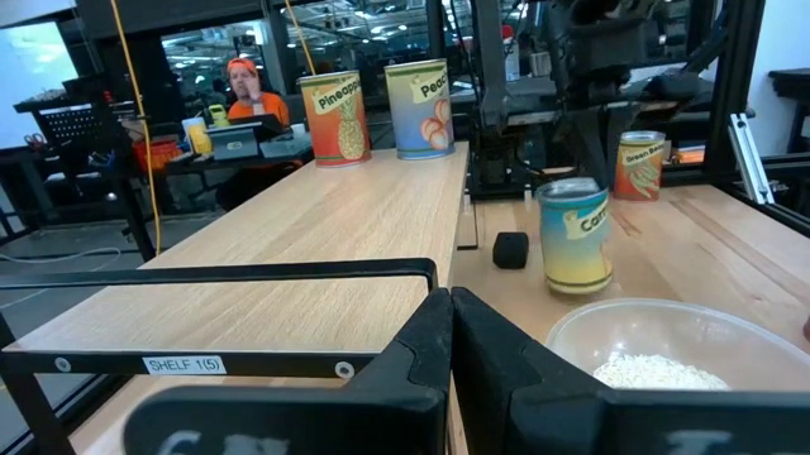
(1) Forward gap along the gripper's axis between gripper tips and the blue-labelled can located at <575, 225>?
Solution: Roughly 0.27 metres.
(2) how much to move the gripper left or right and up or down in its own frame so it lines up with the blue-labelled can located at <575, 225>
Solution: You'd move 0.15 metres right and 0.07 metres down.
